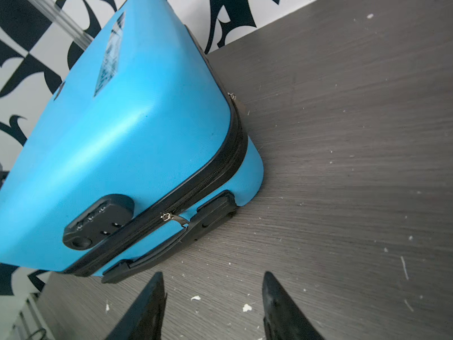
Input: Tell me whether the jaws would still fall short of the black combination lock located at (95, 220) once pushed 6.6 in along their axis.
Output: No.
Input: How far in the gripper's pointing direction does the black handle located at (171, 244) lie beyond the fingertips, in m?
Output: Roughly 0.109 m.
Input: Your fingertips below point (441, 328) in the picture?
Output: No.
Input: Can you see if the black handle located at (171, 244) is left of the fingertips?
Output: Yes.
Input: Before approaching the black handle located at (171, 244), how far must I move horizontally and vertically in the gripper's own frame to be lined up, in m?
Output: In the gripper's own frame, pointing the fingers straight at the black handle located at (171, 244) calls for a shift of 0.050 m to the left and 0.093 m down.
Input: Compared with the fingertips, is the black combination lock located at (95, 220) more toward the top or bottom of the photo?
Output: The black combination lock located at (95, 220) is nearer the top of the photo than the fingertips.
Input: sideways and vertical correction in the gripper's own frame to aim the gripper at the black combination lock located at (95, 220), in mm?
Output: You'd move 103 mm to the left and 24 mm down.
